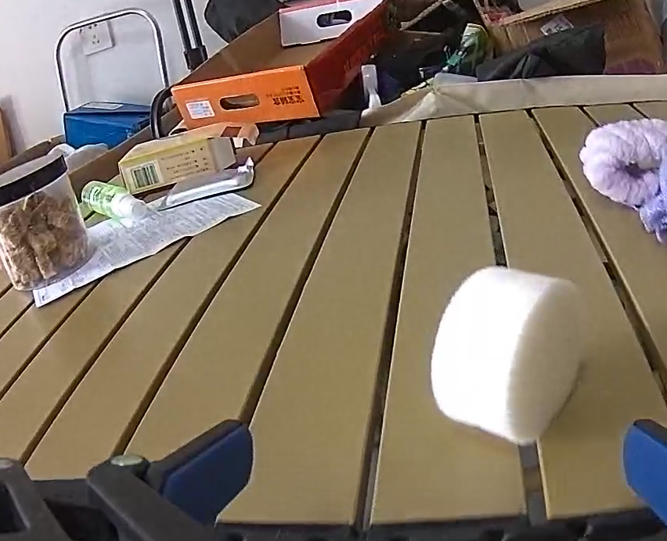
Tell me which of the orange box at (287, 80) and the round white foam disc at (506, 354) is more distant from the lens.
That would be the orange box.

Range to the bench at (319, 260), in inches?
15.1 inches or so.

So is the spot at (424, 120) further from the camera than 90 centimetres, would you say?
nope

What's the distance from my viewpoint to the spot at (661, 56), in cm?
It's roughly 69.6 centimetres from the lens.

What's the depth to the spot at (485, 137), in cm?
Its depth is about 55.7 centimetres.

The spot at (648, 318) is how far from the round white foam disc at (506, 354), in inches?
It's about 4.6 inches.

